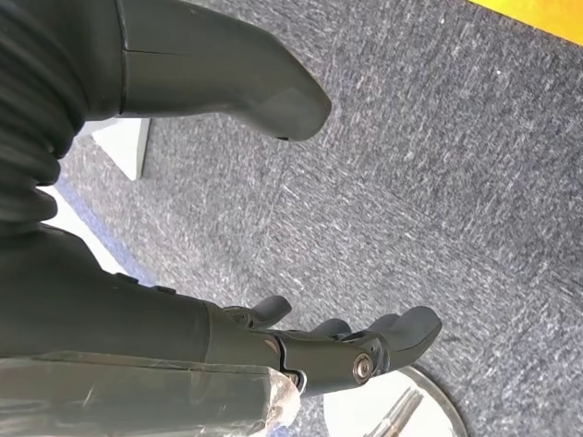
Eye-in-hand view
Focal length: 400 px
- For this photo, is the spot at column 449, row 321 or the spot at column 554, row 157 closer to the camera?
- The spot at column 554, row 157
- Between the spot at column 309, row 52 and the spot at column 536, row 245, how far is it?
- 0.479 m
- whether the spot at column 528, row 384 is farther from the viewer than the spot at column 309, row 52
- No
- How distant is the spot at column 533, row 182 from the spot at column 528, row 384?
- 0.312 m
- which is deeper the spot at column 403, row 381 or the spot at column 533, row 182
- The spot at column 403, row 381
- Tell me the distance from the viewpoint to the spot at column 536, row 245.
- 0.516 m
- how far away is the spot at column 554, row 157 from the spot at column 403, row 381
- 0.461 m
